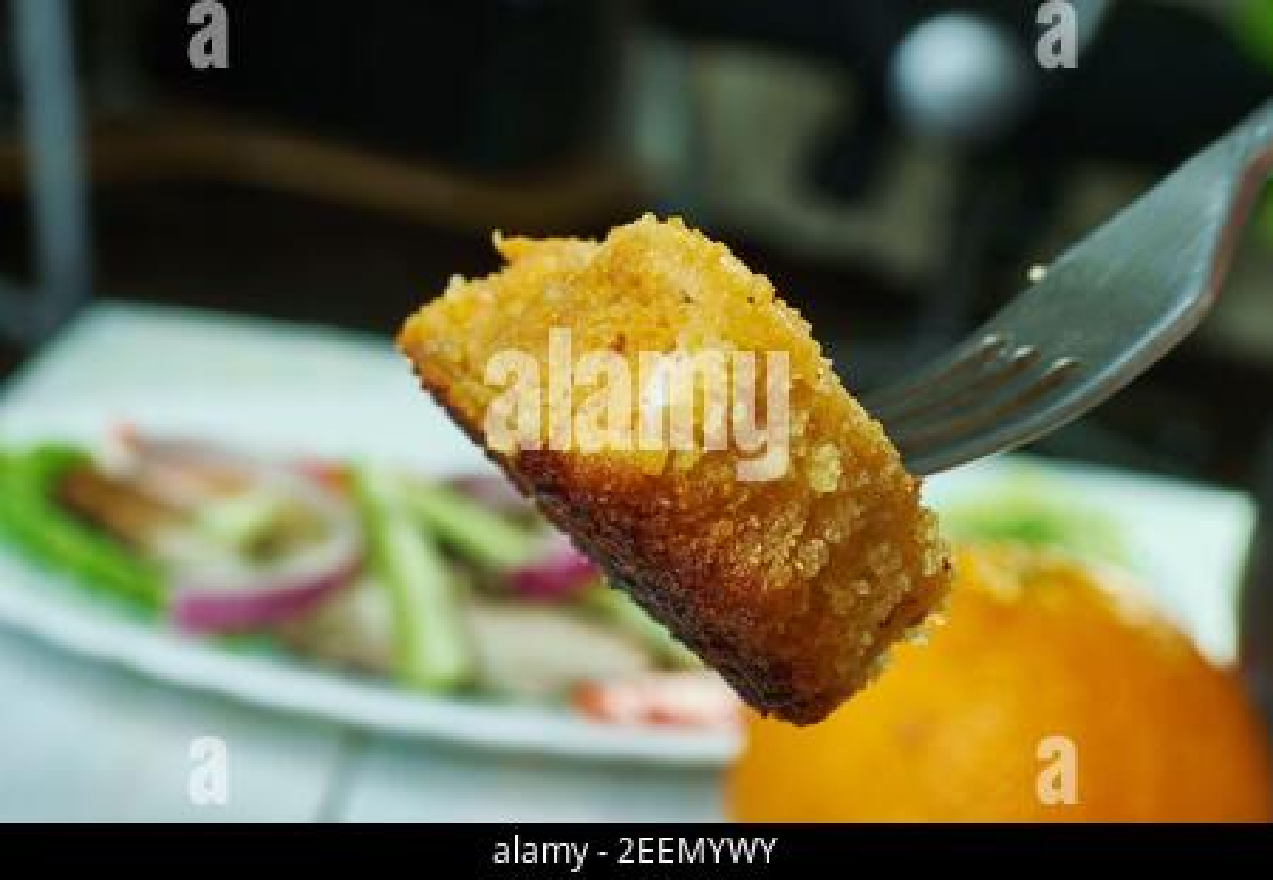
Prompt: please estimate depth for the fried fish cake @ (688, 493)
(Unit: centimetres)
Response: 28.5cm

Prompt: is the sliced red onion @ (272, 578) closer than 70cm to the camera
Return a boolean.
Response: true

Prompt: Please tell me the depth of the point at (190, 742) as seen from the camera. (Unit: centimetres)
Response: 48.1cm

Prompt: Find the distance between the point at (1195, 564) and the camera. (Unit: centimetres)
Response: 62.9cm

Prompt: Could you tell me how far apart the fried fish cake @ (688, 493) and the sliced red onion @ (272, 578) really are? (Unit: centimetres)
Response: 24.1cm

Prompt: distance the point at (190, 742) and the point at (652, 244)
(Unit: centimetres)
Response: 21.4cm

